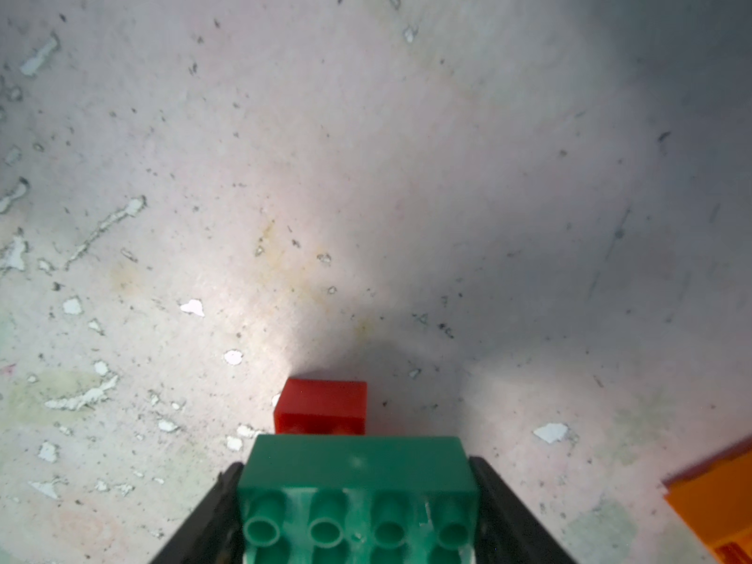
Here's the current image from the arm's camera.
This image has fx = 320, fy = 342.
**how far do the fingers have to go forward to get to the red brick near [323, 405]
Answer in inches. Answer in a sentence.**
The fingertips would draw even with the red brick near [323, 405] after a forward move of 0.8 inches.

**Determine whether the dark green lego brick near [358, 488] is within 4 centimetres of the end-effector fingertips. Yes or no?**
yes

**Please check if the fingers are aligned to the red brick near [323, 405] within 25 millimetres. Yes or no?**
yes

